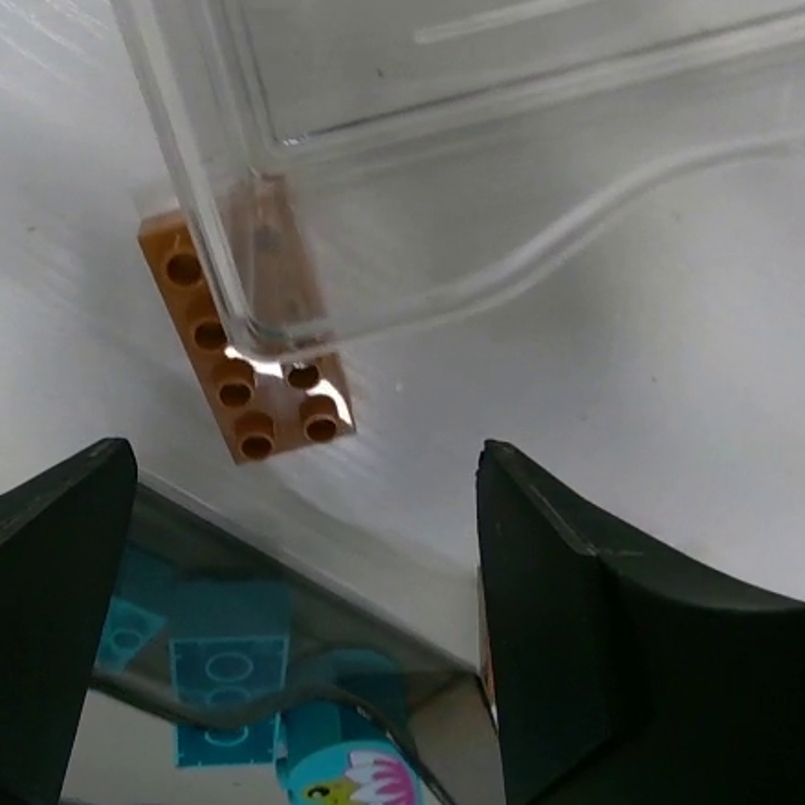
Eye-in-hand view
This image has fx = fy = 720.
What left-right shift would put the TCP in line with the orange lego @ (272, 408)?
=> left 0.4 cm
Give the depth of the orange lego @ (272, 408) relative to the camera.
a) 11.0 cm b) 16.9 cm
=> b)
